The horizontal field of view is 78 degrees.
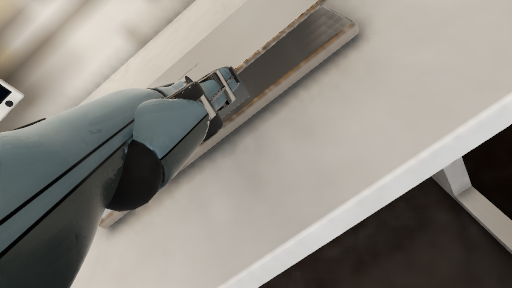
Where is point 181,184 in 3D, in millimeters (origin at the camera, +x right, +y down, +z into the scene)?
(-74, 40, 317)

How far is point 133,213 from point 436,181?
877 mm

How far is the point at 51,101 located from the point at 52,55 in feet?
0.407

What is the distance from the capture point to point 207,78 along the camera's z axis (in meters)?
0.165

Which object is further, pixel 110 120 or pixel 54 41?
pixel 54 41

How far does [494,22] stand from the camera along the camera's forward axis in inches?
8.30

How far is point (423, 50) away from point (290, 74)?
109mm

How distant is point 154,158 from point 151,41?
29.05 inches

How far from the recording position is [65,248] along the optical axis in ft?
0.210

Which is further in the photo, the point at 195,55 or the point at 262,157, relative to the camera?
the point at 195,55

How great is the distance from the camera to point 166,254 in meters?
0.267

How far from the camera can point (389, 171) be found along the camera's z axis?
0.191 m

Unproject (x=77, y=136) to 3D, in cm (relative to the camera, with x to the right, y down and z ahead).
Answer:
(-4.7, -0.2, 8.3)

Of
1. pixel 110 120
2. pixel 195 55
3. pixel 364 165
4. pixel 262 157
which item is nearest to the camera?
pixel 110 120

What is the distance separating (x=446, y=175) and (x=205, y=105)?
0.813 m

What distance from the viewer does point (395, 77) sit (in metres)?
0.234

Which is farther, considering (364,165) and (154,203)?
(154,203)

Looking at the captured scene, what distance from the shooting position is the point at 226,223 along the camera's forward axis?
24.7 cm

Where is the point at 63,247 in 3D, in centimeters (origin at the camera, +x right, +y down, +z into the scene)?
(-3.8, 2.1, 6.4)

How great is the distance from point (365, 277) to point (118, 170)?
0.937m

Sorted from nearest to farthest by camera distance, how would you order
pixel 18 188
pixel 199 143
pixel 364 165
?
1. pixel 18 188
2. pixel 199 143
3. pixel 364 165

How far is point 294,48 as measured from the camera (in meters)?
0.312

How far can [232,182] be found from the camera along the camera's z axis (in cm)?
27.2
